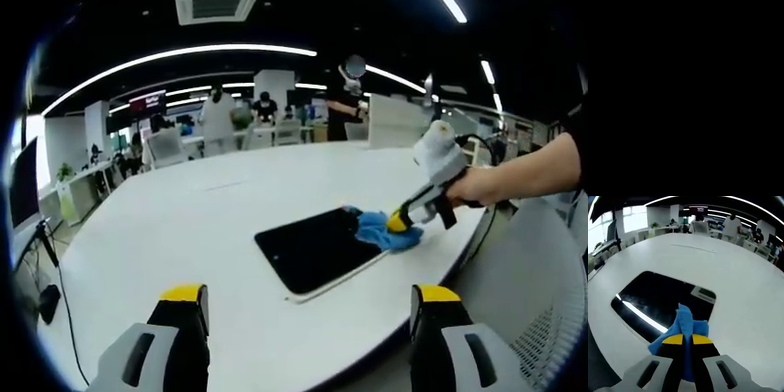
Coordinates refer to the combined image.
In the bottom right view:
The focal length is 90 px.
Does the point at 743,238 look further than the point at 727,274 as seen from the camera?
Yes

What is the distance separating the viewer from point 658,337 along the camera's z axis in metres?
0.11

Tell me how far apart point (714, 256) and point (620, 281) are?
1.352 ft

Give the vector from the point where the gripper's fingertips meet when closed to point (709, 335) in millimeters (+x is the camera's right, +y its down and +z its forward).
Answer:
(35, 13, 8)

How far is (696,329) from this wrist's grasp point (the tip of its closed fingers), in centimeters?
1.5

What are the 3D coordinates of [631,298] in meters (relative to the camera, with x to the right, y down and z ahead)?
(-0.130, 0.011, 0.175)

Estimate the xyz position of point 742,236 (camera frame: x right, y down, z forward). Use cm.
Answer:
(100.3, -102.1, 101.5)

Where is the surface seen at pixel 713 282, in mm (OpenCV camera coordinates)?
(76, -33, 233)

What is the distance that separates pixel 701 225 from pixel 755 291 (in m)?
2.03

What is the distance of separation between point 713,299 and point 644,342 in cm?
16.1

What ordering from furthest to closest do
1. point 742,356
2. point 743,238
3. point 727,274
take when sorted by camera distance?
point 743,238 > point 727,274 > point 742,356

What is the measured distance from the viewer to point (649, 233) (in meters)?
2.99

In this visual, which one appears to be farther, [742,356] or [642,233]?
[642,233]

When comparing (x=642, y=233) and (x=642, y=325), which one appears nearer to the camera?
(x=642, y=325)

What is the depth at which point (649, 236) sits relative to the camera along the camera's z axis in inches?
121.82

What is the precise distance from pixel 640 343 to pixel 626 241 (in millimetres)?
5543

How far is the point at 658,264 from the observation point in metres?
0.29

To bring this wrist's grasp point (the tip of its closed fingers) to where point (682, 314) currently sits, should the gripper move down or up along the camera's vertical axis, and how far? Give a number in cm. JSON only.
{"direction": "up", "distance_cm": 2.8}

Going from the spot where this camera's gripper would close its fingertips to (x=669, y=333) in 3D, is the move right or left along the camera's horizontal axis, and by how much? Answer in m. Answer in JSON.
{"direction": "left", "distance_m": 0.031}

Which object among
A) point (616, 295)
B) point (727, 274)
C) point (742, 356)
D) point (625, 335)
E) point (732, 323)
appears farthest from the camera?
point (727, 274)

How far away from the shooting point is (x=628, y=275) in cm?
24.8

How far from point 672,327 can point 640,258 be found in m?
0.37

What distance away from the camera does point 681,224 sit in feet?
10.80

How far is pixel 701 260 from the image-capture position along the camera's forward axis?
32.8cm

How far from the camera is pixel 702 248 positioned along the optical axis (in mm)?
453

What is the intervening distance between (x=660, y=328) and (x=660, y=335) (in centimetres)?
1.3

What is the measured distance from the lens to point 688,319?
12.2cm
